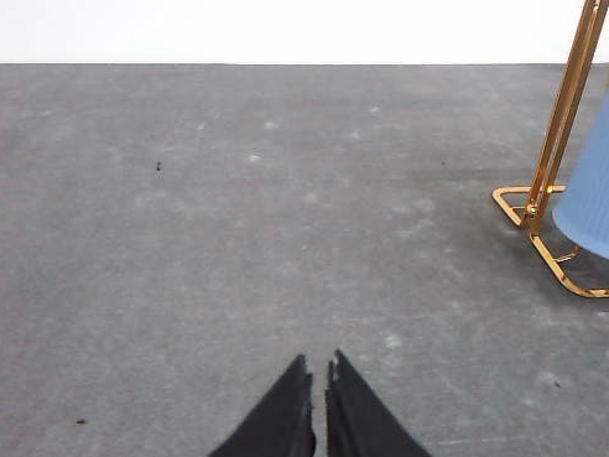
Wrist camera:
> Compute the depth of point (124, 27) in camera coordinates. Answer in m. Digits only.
0.664
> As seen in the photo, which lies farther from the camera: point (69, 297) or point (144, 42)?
point (144, 42)
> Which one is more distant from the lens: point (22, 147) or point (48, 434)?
point (22, 147)
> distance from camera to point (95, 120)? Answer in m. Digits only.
0.535
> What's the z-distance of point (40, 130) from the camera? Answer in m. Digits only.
0.511
